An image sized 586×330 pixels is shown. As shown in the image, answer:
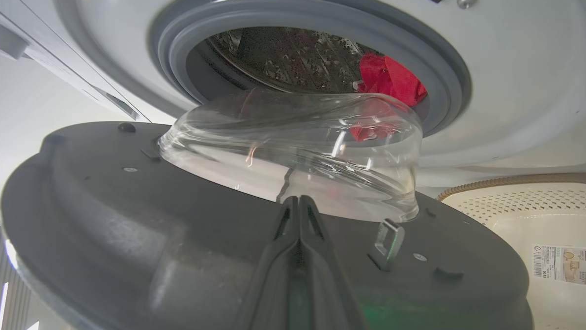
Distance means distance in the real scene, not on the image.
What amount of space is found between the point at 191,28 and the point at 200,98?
0.471 feet

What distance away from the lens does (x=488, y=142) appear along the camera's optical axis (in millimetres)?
261

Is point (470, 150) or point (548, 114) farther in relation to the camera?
point (470, 150)

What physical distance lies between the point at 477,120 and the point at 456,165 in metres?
0.147

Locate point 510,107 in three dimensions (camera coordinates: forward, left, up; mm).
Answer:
(179, -167, 44)

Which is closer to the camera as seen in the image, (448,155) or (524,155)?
(524,155)

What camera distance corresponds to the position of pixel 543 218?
37.7 cm

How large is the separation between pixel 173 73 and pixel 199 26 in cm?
8.7

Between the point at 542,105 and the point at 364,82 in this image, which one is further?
the point at 364,82

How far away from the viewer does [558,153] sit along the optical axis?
215 mm

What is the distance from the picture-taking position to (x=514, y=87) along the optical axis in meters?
0.152

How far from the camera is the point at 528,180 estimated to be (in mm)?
310

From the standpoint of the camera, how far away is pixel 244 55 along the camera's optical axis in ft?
1.357

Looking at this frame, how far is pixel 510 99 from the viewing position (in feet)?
0.549

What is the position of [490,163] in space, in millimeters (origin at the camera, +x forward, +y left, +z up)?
(297, -248, 2)

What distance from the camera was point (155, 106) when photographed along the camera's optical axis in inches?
13.24

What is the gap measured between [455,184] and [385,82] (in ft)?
0.786

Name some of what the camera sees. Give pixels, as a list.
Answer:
- metal latch hook (387, 238)
- red clothes (390, 78)
